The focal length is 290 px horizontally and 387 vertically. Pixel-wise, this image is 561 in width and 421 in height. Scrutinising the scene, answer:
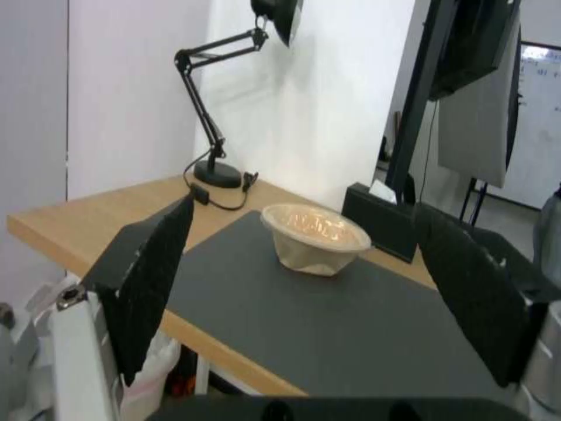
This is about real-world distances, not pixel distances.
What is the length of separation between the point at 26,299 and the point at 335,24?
116.7 centimetres

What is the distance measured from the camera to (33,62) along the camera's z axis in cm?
79.5

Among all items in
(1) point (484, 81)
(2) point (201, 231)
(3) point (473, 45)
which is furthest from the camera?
(1) point (484, 81)

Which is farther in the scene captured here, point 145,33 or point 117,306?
point 145,33

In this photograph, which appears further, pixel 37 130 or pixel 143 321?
pixel 37 130

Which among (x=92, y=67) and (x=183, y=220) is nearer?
(x=183, y=220)

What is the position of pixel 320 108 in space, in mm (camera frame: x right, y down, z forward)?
(134, -247, 932)

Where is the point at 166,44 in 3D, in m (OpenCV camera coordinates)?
(-0.396, -0.433, 0.996)

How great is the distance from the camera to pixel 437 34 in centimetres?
89.7

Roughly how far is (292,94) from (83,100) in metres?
0.652

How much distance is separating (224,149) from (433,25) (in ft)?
2.523

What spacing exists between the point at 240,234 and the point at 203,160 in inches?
14.36

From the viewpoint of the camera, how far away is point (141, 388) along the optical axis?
2.869ft

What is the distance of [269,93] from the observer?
0.987m

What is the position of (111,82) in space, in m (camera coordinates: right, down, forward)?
(-0.535, -0.304, 0.907)

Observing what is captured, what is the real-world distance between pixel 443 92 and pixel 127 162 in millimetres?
1178

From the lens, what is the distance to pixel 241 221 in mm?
662

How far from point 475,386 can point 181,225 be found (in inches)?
18.50

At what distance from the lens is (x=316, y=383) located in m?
0.345

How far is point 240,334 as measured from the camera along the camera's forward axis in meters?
0.381

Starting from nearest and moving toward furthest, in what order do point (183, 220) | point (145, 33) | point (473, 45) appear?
1. point (183, 220)
2. point (473, 45)
3. point (145, 33)

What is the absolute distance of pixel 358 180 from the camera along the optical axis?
0.920 metres

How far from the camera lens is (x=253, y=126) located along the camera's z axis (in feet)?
3.353
